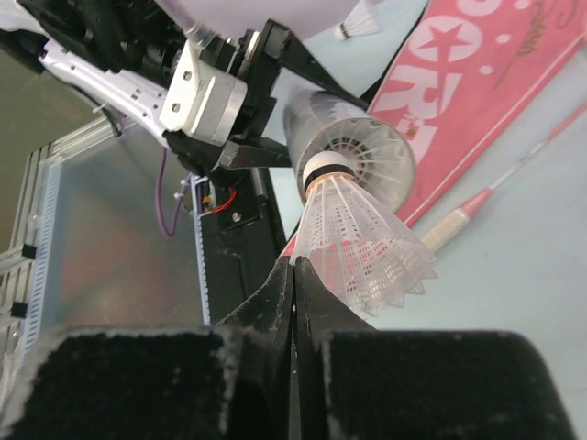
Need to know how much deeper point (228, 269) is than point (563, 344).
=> About 17.7 cm.
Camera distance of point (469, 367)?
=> About 3.2 cm.
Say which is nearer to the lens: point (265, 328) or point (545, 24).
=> Point (265, 328).
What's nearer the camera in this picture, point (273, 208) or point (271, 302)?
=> Point (271, 302).
